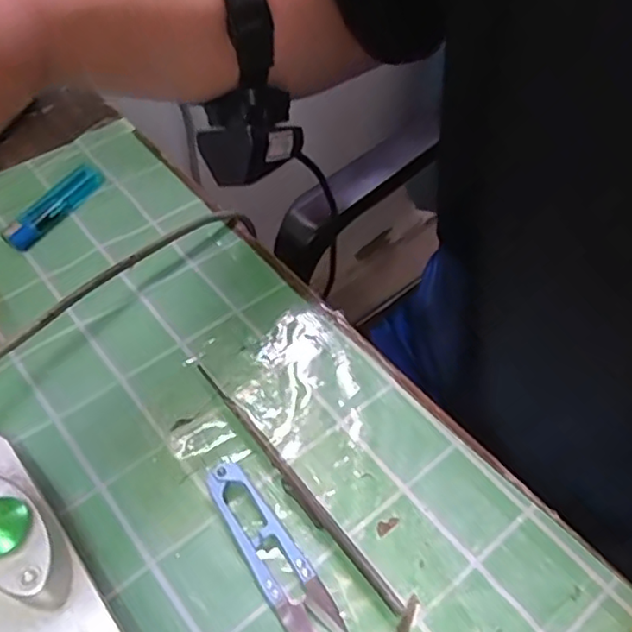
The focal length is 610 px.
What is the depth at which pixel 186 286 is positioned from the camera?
38.3 centimetres

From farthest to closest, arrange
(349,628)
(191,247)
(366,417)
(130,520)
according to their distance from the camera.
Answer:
(191,247) > (366,417) > (130,520) > (349,628)

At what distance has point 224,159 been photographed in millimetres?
333

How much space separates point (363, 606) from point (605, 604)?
0.366 ft

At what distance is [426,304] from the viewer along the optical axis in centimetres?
44.1

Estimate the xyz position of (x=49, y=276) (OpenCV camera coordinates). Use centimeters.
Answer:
(-16.5, -2.4, 38.5)

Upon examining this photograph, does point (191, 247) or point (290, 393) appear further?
point (191, 247)

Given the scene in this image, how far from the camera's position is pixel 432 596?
0.27 meters

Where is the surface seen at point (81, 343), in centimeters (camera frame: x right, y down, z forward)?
(-13.4, 1.6, 35.3)

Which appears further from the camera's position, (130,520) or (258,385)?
(258,385)

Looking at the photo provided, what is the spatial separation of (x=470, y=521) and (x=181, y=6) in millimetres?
273

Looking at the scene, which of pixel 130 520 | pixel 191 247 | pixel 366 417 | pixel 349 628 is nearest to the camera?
pixel 349 628

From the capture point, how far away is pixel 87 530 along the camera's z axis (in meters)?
0.29

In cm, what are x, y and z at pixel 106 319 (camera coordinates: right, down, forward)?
(-12.4, 0.3, 36.6)

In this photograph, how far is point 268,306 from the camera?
37.3 centimetres

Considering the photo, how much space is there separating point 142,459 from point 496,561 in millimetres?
181

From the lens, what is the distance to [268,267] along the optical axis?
1.292ft

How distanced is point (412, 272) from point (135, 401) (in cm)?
88.6

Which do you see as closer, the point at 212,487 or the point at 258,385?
the point at 212,487

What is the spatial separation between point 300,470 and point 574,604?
14.2 centimetres

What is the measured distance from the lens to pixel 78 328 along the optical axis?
358 mm

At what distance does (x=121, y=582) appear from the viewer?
0.903 feet

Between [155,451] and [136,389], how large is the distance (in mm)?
39
